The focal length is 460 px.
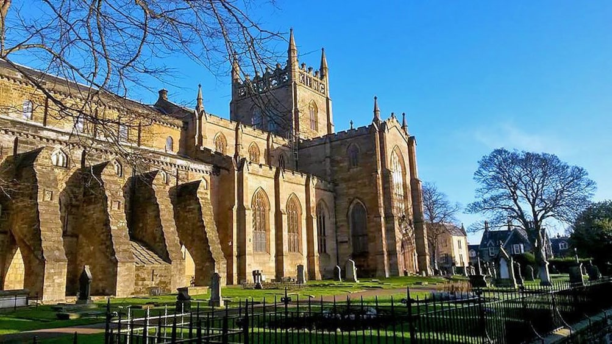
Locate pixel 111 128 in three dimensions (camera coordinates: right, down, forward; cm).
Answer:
(-304, -69, 720)

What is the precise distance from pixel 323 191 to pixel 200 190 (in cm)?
1535

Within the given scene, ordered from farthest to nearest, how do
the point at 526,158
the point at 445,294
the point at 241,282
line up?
the point at 526,158 > the point at 241,282 > the point at 445,294

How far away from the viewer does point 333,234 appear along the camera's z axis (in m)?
41.9

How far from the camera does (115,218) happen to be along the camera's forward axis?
75.2 feet

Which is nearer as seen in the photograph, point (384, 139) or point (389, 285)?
point (389, 285)

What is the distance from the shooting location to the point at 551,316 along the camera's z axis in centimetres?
1073

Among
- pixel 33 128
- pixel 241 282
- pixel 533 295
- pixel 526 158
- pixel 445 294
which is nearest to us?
pixel 533 295

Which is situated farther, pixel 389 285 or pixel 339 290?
pixel 389 285

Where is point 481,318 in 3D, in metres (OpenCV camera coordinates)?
(3.10, 2.59, 8.11)

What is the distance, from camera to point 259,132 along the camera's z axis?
43.1m

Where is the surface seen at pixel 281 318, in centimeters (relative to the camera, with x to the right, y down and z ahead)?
(-48, 285, 892)

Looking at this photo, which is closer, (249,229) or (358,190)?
(249,229)

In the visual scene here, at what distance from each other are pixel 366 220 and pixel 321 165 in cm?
713

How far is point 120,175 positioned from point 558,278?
31.1 metres

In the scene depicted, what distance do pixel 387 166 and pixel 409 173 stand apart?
519 centimetres

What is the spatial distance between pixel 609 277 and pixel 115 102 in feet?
64.8

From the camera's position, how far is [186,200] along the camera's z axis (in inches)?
1142

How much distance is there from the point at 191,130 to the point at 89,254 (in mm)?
15226

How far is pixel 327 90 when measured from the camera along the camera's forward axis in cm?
5681

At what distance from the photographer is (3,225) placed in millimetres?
20766

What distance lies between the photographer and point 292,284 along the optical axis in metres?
27.4

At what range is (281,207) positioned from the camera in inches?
1404
